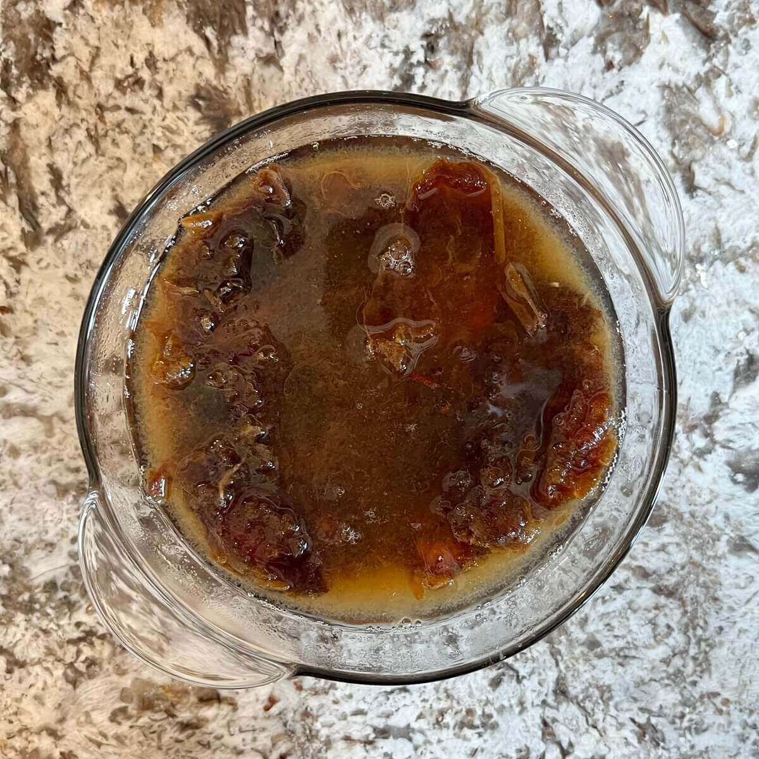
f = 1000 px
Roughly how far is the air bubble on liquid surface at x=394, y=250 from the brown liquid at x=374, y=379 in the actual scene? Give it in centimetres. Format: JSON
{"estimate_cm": 4.1}
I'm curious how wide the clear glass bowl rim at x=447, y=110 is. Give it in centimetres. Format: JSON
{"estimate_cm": 18.5}
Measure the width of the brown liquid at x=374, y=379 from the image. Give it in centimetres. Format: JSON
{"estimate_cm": 15.3}
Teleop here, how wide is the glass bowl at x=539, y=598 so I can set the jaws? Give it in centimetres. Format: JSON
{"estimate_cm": 19.5}
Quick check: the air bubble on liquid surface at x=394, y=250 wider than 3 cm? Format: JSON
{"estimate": false}
